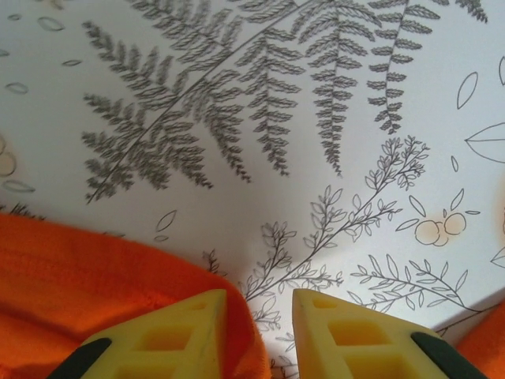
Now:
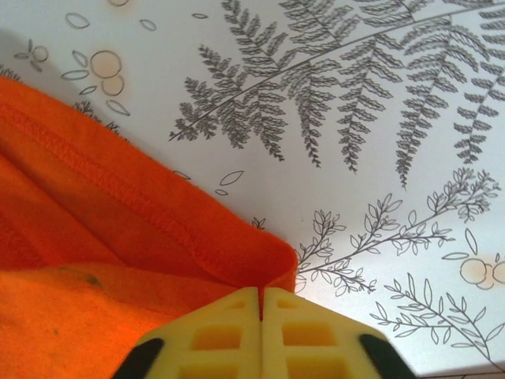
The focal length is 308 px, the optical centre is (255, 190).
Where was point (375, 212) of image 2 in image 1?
[320, 208]
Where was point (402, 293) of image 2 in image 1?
[369, 275]
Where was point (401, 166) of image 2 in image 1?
[330, 155]
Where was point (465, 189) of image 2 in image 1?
[398, 159]
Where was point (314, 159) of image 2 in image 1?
[243, 176]
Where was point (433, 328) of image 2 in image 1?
[407, 296]
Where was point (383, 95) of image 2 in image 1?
[291, 90]
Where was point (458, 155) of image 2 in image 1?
[381, 128]
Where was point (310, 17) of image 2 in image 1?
[191, 32]
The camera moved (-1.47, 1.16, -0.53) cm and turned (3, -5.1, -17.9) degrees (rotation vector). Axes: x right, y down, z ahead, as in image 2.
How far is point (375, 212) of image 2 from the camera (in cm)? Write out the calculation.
Match in image 1: (320, 208)
Lens distortion: small
With the camera's turn undone = (320, 208) rotated by (-3, 5.1, 17.9) degrees = (338, 249)
Shift in x = 338 - 375 = -37 px
Pixels from centre = 338 - 255 = 83 px
Depth = (focal length * move right - pixels from centre * move ahead) / shift = (308 * (-1.47) - 83 * (-0.53)) / (-37) = (-452.76 - (-43.99)) / (-37) = -408.77 / (-37) = 11.0 cm
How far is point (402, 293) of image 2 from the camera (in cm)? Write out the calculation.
Match in image 1: (369, 275)
Lens distortion: small
With the camera's turn undone = (369, 275) rotated by (-3, 5.1, 17.9) degrees = (367, 333)
Shift in y = 333 - 293 = 40 px
Pixels from centre = 333 - 190 = 143 px
Depth = (focal length * move down - pixels from centre * move ahead) / shift = (308 * 1.16 - 143 * (-0.53)) / 40 = (357.28 - (-75.79)) / 40 = 433.07 / 40 = 10.8 cm
